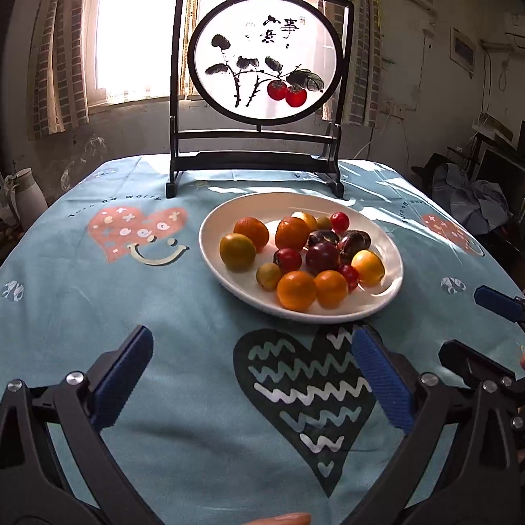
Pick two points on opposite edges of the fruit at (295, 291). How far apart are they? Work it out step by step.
Physical size ~ 3.6 cm
Endpoints: (277, 291), (316, 291)
Apparent size = 316 - 277 = 39 px
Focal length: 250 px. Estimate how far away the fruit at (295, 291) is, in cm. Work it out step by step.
Distance = focal length * physical size / apparent size = 250 * 3.6 / 39 = 23.1 cm
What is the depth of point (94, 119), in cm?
84.7
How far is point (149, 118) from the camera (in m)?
0.911
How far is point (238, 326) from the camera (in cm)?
22.8
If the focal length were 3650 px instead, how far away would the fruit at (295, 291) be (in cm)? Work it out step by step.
Distance = focal length * physical size / apparent size = 3650 * 3.6 / 39 = 336.9 cm
